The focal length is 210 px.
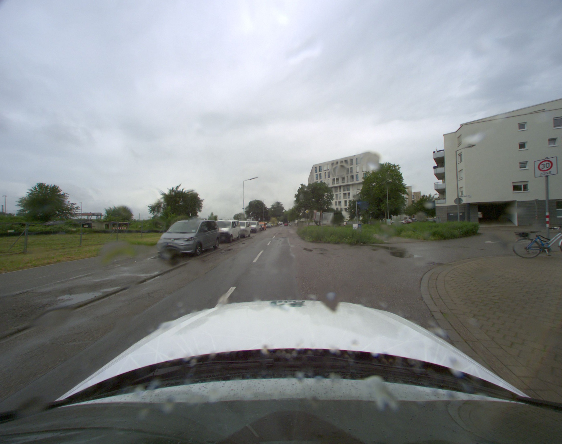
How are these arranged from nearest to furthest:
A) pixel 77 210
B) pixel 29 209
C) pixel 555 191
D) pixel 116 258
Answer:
pixel 116 258 < pixel 555 191 < pixel 29 209 < pixel 77 210

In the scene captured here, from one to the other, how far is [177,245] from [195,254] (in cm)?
100

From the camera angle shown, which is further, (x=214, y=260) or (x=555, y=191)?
(x=555, y=191)

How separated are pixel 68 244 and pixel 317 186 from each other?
47.0 meters

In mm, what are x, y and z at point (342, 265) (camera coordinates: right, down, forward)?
(1975, 1511, 7197)

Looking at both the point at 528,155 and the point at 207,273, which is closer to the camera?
the point at 207,273

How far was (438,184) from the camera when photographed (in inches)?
1449

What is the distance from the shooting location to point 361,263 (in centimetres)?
734

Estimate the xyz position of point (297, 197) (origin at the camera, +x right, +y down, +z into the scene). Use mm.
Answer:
(3485, -6306, 57776)

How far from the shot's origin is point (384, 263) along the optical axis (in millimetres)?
7264

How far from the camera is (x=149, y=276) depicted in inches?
263

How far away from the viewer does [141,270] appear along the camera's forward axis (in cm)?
779

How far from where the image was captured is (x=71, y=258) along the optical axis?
988 centimetres

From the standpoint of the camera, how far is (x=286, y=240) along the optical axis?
17.7 m

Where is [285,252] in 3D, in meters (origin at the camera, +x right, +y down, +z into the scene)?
(0.04, 1.57, 10.53)

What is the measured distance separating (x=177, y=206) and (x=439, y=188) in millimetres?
57252

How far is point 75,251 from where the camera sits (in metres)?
13.0

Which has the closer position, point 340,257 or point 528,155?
point 340,257

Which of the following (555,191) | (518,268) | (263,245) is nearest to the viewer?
(518,268)

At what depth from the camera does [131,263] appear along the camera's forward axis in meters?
8.97

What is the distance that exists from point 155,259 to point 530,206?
1779 inches

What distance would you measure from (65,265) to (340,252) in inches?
465

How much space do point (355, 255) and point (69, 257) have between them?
1347cm
